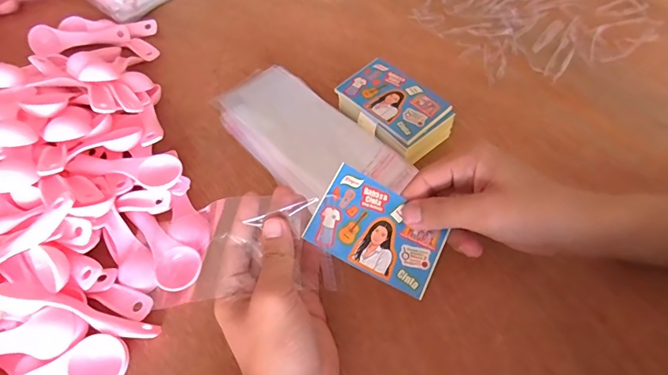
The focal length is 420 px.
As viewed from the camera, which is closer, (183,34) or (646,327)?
(646,327)

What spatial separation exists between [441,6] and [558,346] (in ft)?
1.336

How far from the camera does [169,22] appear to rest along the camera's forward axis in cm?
52.9

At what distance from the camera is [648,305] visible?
0.313m

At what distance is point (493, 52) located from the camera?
1.553 feet

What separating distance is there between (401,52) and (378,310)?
297mm

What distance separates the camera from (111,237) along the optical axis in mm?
345

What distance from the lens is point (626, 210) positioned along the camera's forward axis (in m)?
0.269

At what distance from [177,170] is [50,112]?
0.441 feet

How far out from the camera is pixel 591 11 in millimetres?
508

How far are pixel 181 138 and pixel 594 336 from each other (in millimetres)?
392

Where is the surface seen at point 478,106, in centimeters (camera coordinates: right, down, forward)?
(14.7, -8.2, 42.8)

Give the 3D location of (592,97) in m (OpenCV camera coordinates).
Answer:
(0.268, -0.093, 0.435)

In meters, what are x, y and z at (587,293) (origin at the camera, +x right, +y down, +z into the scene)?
(0.193, 0.081, 0.319)

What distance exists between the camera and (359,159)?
0.375 meters

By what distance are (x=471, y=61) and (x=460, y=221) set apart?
0.872 ft

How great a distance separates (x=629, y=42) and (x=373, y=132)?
337 mm

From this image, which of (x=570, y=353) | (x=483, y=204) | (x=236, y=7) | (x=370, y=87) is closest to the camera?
(x=483, y=204)

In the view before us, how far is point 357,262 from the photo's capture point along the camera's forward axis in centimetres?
28.7

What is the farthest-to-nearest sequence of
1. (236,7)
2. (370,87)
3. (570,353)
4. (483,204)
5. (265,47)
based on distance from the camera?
(236,7) > (265,47) > (370,87) > (570,353) > (483,204)

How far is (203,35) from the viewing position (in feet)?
1.685

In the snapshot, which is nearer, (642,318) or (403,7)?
(642,318)
